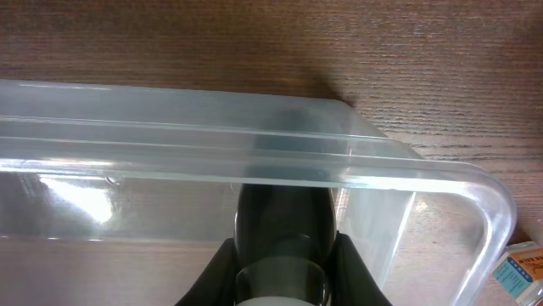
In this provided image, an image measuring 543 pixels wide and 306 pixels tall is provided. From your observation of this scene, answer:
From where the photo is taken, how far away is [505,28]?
0.144 meters

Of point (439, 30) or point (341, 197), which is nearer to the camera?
point (439, 30)

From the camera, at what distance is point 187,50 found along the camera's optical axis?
144 mm

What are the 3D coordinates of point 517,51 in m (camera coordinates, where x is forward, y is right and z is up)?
(0.149, 0.135, 0.055)

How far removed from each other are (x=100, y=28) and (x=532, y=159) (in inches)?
10.66

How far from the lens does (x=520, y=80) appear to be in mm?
156

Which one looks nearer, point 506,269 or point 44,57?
point 44,57

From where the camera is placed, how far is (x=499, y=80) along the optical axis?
0.156 m

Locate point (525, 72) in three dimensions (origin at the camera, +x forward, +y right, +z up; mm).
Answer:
(154, 145, 45)

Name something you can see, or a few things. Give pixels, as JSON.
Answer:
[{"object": "tub", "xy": [254, 139]}]

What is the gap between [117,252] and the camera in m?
0.206

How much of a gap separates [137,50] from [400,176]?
140 millimetres

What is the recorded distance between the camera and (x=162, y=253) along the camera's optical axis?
208 mm

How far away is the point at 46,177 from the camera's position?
176 millimetres

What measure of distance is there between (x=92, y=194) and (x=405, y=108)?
0.207 metres

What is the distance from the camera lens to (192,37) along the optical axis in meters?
0.142

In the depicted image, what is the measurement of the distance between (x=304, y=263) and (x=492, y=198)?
0.051 meters

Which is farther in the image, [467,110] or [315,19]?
[467,110]
